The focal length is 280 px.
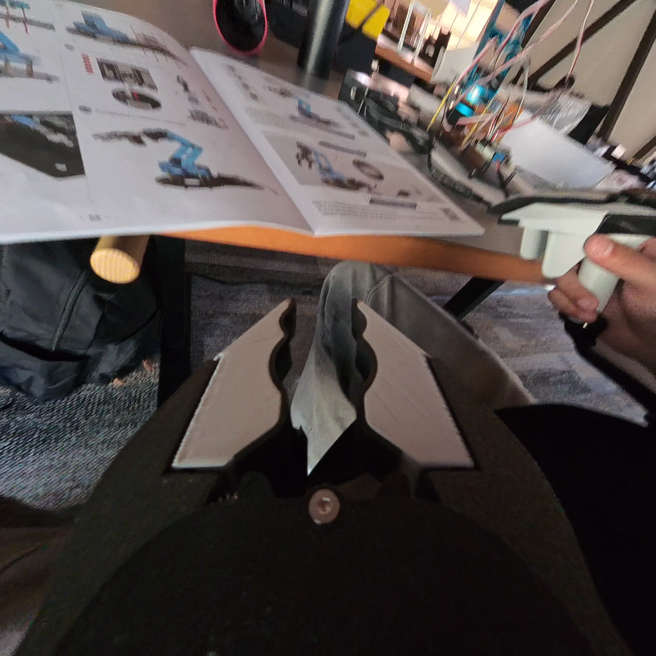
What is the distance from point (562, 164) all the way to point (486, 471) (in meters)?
0.925

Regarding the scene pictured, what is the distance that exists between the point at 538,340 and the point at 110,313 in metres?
2.090

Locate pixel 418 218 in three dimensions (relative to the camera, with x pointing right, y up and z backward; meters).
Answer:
(0.080, 0.096, -0.241)

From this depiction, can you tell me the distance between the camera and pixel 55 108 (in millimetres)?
138

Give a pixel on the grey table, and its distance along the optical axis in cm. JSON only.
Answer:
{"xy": [390, 248], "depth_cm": 22.1}

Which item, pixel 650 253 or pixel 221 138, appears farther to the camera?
pixel 650 253

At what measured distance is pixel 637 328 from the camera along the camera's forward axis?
25.0 centimetres

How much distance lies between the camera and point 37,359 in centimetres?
51.6

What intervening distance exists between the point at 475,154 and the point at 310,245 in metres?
0.391

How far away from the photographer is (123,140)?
142 mm

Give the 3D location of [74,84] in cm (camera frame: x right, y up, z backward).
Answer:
(-14.3, 13.8, -15.6)

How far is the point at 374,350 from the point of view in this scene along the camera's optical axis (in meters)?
0.098

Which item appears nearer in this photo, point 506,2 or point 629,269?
point 629,269

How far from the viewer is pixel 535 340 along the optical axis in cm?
169.0

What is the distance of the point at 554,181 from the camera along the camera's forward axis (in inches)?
27.85

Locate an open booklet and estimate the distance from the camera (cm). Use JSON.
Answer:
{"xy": [199, 142], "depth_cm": 16.9}

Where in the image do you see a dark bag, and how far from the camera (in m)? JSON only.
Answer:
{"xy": [53, 319], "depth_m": 0.465}

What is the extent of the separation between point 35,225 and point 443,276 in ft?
5.832

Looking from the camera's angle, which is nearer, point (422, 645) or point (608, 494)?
point (422, 645)

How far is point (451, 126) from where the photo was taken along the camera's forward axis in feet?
1.534
